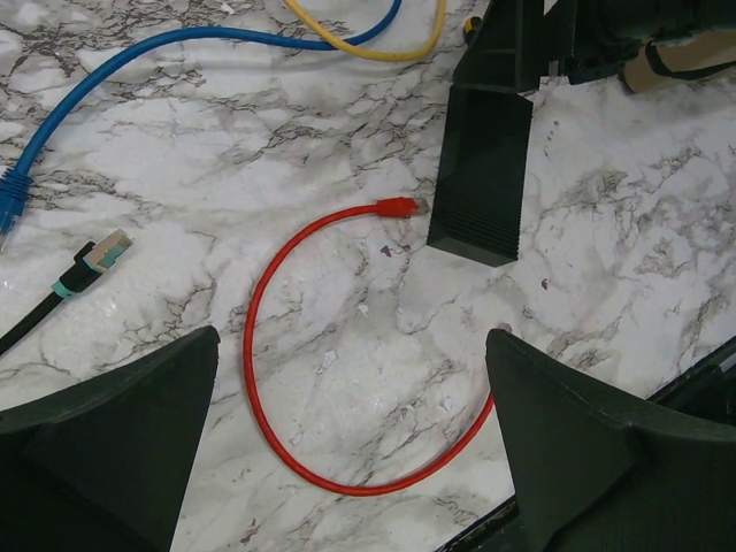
<question>Say which is more distant from the camera: point (x=199, y=381) or point (x=265, y=499).
[A] point (x=199, y=381)
[B] point (x=265, y=499)</question>
<answer>B</answer>
<question>Next, the distance between point (x=222, y=319) and point (x=199, y=381).
[A] 14.7 cm
[B] 7.1 cm
[C] 10.2 cm</question>
<answer>A</answer>
<question>What depth does the camera see point (x=423, y=534) at?
[A] 31.0 cm
[B] 110.4 cm
[C] 47.4 cm
[D] 72.3 cm</question>
<answer>A</answer>
<question>What's the distance from my viewpoint to point (x=393, y=293)?
[A] 32.6 cm
[B] 70.0 cm
[C] 150.6 cm</question>
<answer>A</answer>
